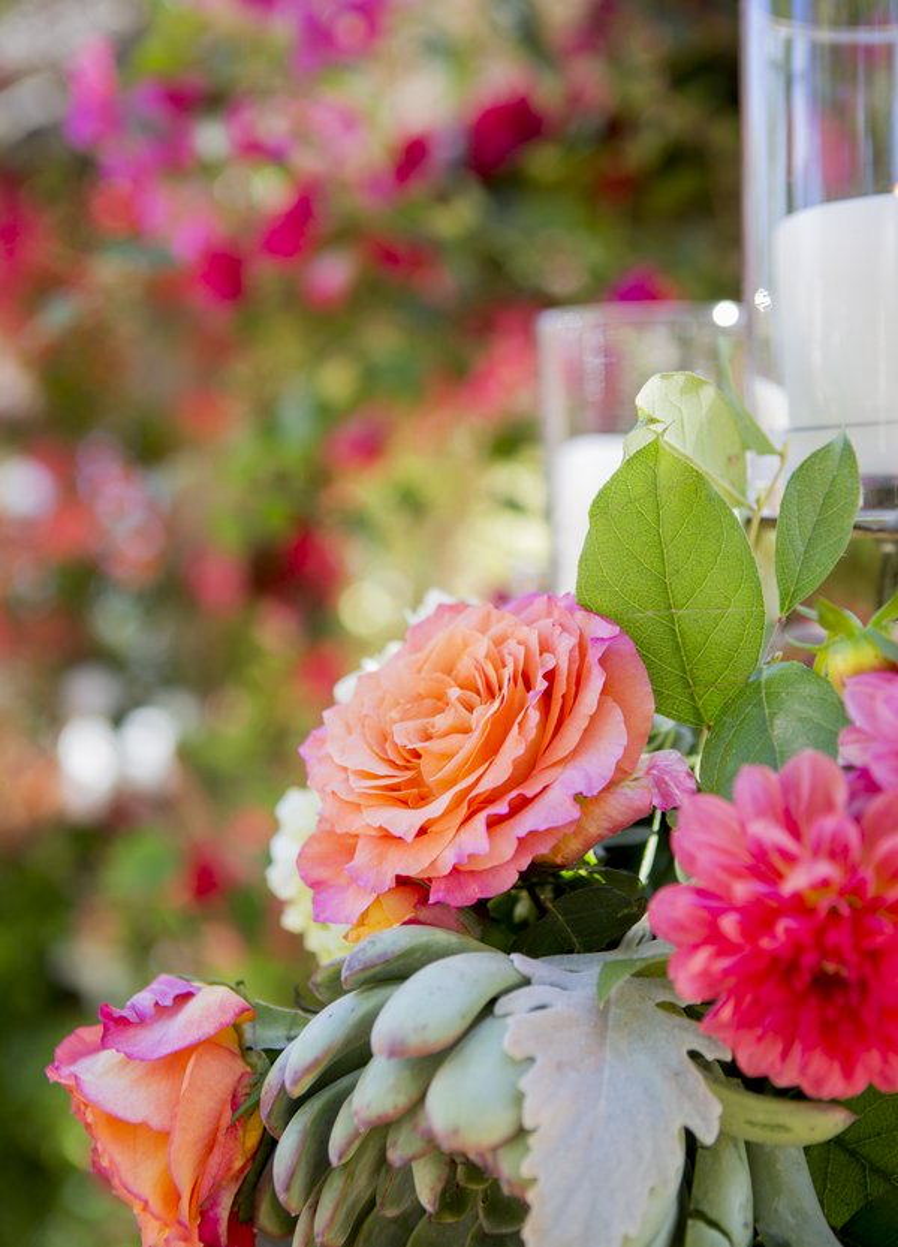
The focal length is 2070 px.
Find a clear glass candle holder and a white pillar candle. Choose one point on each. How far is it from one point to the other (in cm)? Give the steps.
Clear glass candle holder: pixel (609, 392), depth ≈ 76.0 cm
White pillar candle: pixel (578, 496), depth ≈ 73.6 cm
Offset in the image plane ≈ 4.2 cm
Depth offset = 76.0 − 73.6 = 2.4 cm
Distance = √(offset in the image plane² + depth offset²) = √(4.2² + 2.4²) = 4.8 cm
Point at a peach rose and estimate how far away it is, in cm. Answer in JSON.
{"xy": [472, 756], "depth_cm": 52.6}
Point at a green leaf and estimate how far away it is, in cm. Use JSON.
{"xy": [674, 583], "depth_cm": 53.0}
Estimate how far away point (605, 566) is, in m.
0.53
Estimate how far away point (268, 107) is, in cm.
125.9
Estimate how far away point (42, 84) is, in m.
1.73
